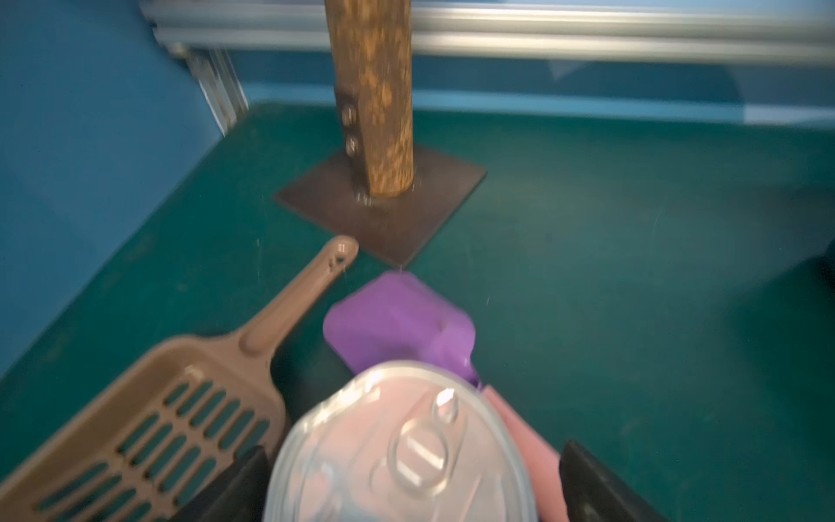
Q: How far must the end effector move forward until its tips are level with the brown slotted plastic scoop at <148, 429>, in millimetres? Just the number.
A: 35
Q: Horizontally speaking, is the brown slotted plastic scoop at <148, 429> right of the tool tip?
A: No.
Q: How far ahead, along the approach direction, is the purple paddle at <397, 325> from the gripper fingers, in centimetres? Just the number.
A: 6.8
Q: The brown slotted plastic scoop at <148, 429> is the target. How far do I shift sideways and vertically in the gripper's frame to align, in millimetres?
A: left: 132, down: 40
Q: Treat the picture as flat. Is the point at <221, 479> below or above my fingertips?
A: Below.
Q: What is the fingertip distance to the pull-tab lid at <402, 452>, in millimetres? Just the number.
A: 8
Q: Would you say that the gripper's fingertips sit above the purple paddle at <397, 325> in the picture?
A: No.
